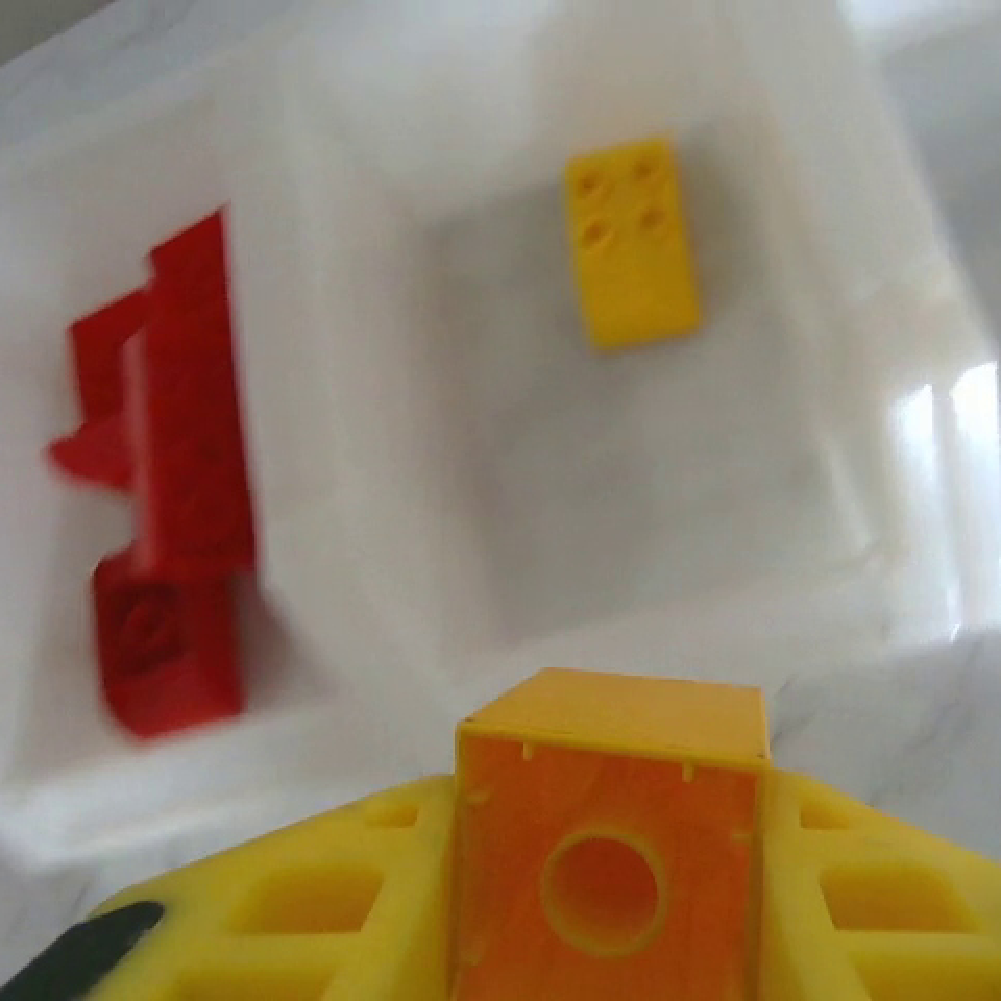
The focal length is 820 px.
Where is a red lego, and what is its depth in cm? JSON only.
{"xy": [165, 635], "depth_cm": 23.0}
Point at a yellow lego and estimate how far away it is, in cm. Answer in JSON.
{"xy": [624, 192], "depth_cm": 22.6}
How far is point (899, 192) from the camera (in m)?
0.147
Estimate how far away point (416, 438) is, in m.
0.207
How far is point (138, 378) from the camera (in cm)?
21.4
